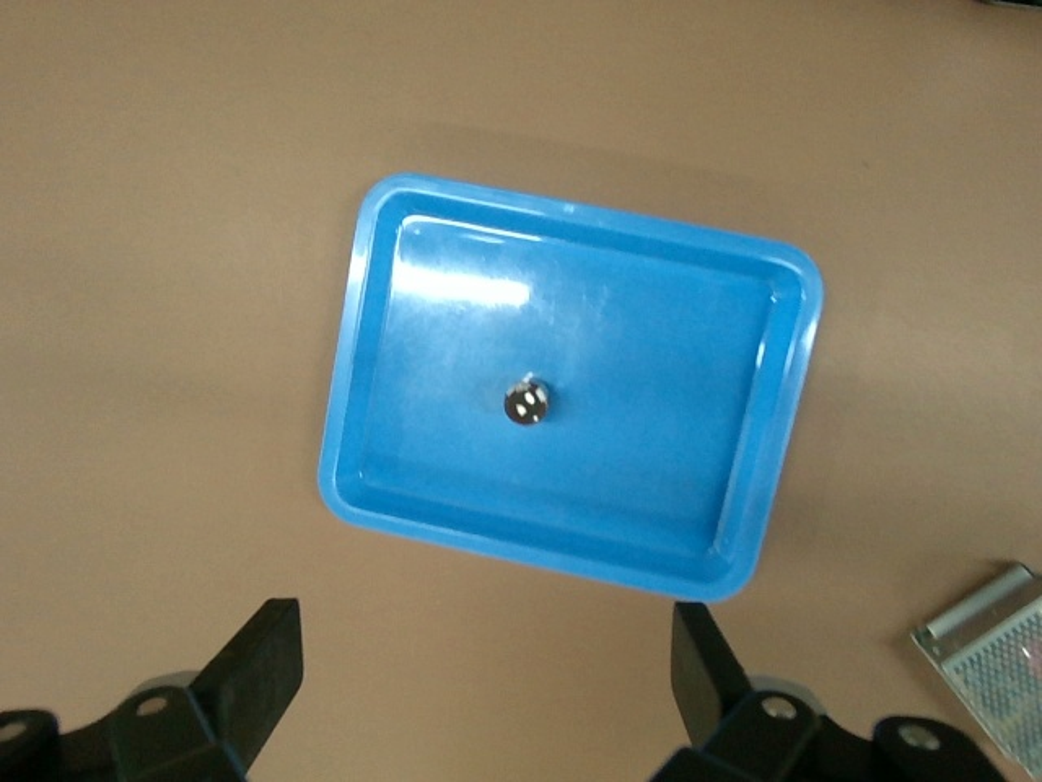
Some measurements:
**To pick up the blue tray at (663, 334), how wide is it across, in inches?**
13.2 in

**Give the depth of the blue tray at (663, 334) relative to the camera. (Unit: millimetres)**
475 mm

